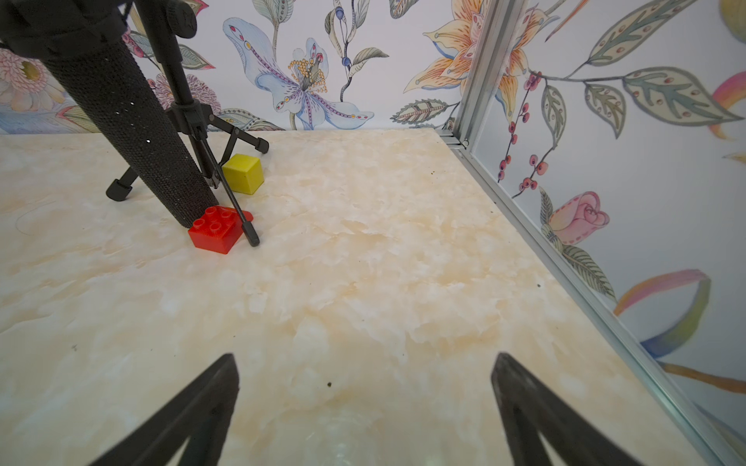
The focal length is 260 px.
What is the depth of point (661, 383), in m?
0.218
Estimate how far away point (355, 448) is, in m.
0.145
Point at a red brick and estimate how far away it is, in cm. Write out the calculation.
Location: (218, 230)
Edge pixels: (203, 215), (232, 245)
Span in the image = sqrt((232 - 203)**2 + (245 - 215)**2) = 42 px
Real span ~ 3.8 cm
Depth = focal length * real span / span in the image = 260 * 3.8 / 42 = 23.5 cm
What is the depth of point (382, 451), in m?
0.145
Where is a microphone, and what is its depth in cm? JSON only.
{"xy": [133, 133], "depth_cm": 17.0}
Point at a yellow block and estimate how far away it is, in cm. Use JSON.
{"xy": [243, 173], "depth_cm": 28.0}
